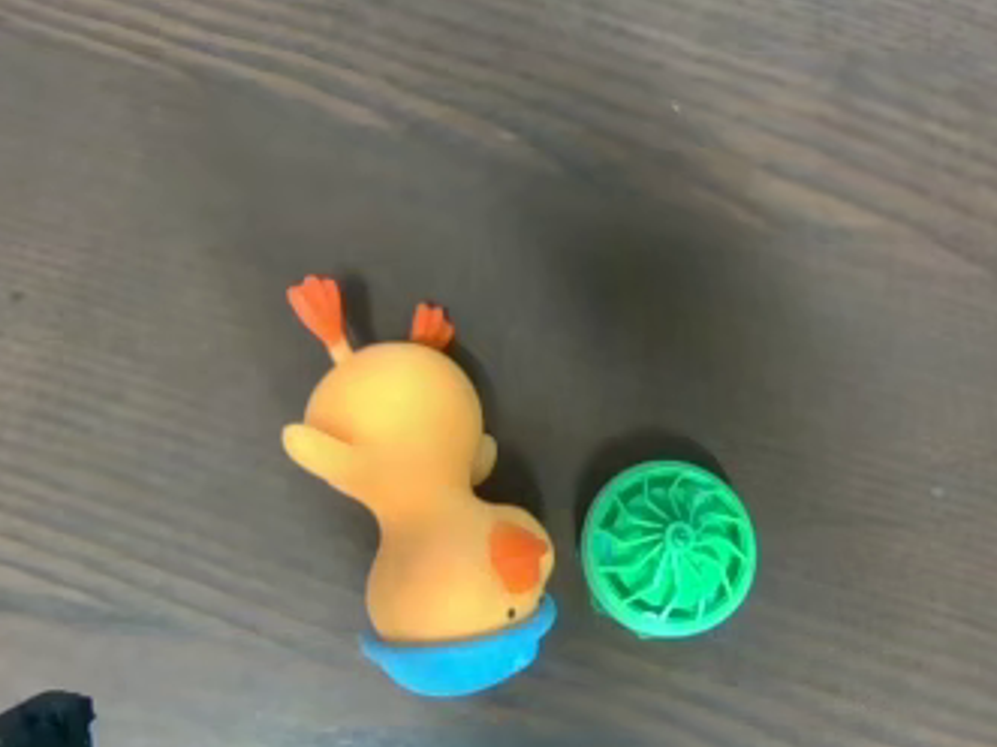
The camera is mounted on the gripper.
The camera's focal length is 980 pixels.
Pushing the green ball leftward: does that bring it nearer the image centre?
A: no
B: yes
B
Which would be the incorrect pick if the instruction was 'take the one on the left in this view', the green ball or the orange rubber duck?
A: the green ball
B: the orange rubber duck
A
